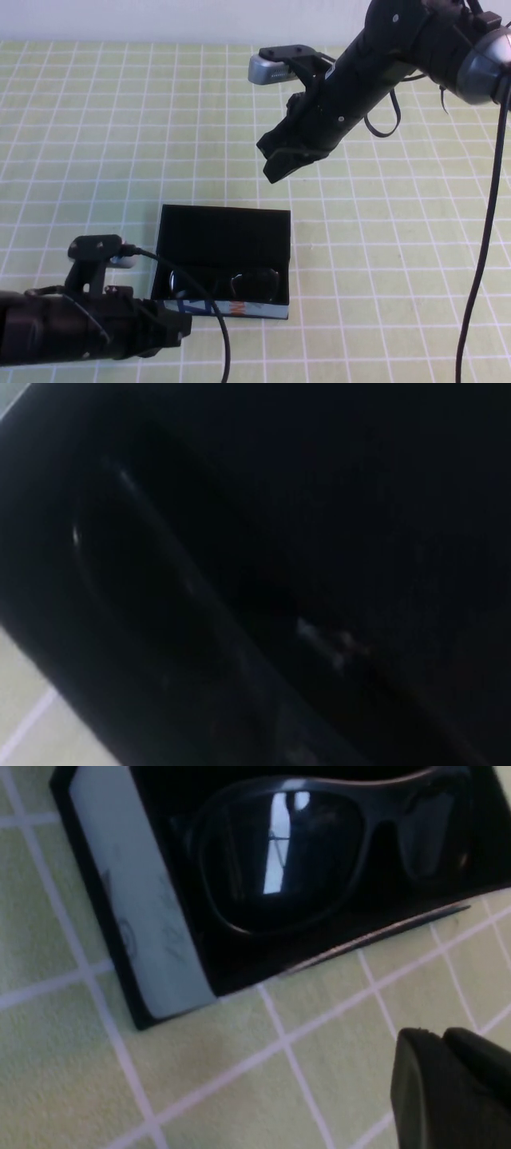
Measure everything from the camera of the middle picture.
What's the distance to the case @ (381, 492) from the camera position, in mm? 228 mm
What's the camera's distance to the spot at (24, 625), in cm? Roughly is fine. 27 cm
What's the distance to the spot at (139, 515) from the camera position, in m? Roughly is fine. 0.26 m
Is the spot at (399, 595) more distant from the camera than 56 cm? no
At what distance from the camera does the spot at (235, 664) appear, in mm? 256 mm
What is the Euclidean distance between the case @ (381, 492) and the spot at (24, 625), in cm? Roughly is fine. 9 cm
